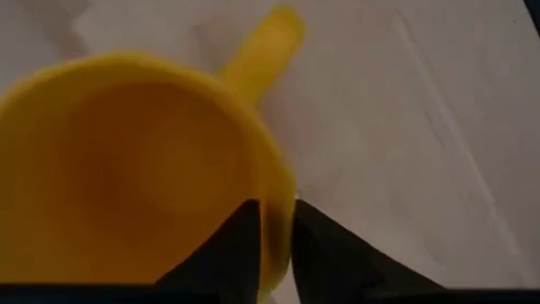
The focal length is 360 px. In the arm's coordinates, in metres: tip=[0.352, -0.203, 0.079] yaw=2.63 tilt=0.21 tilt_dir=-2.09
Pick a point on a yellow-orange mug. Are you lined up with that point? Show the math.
Yellow-orange mug: pixel (119, 175)
Spot straight below the gripper: (280, 219)
Error right in the picture ≈ -0.063 m
Error up in the picture ≈ 0.006 m
Picture right, in the arm's axes = (cos(yaw), sin(yaw)) = (cos(2.63), sin(2.63)) = (-0.872, 0.490)
Picture up, in the arm's axes = (-sin(yaw), cos(yaw)) = (-0.490, -0.872)
Move = error right × picture right + error up × picture up = -0.063 × (-0.872, 0.490) + 0.006 × (-0.490, -0.872) = (0.052, -0.036) m
New position = tip + move = (0.352, -0.203) + (0.052, -0.036) = (0.404, -0.239) m
Length of the move = √(0.052² + (-0.036)²) = 0.063 m
Lined up (within 0.02 m)? 0.063 ≥ 0.02, so no
